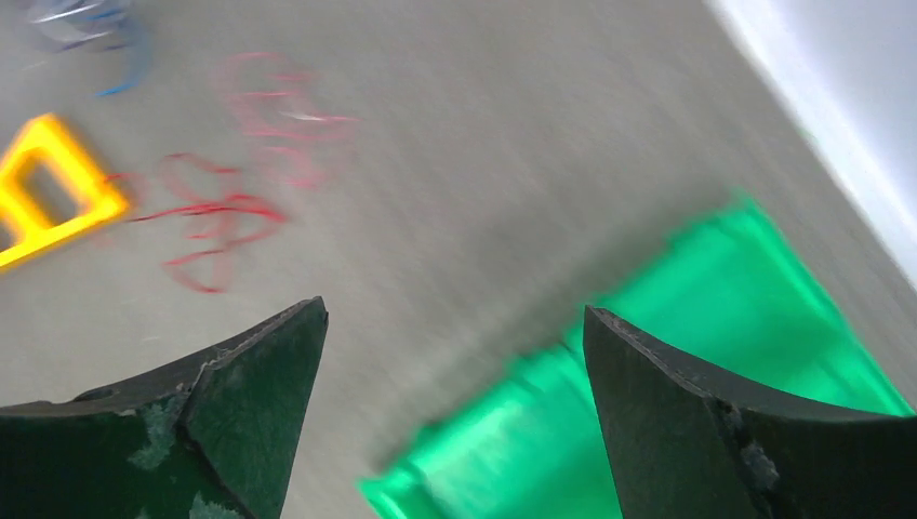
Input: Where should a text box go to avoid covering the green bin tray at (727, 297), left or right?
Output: left
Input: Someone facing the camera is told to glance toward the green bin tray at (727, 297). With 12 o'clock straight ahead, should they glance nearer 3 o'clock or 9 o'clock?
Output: 9 o'clock
